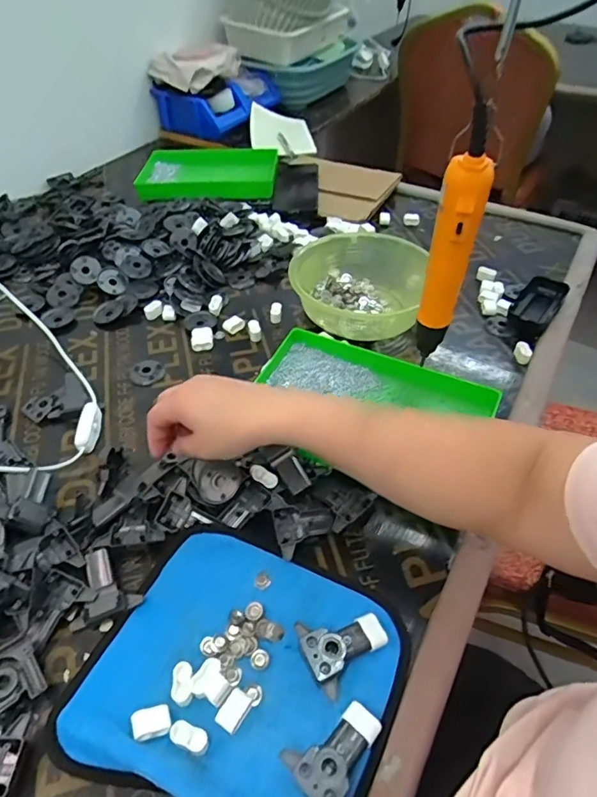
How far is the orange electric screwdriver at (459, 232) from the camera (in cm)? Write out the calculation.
Opposite edges: (486, 105), (422, 362)
True size across the line of sight: about 22.6 cm
Size in the image = sqrt((486 - 422)^2 + (362 - 105)^2) = 265 px
Focal length: about 510 px
Distance from the camera = focal length * true size / size in the image = 510 * 22.6 / 265 = 43.5 cm
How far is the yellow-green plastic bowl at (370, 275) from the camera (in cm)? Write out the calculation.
Opposite edges: (287, 274), (425, 274)
True size across the line of sight: about 18.5 cm
Size in the image = 425 - 287 = 138 px
Distance from the camera = focal length * true size / size in the image = 510 * 18.5 / 138 = 68.4 cm
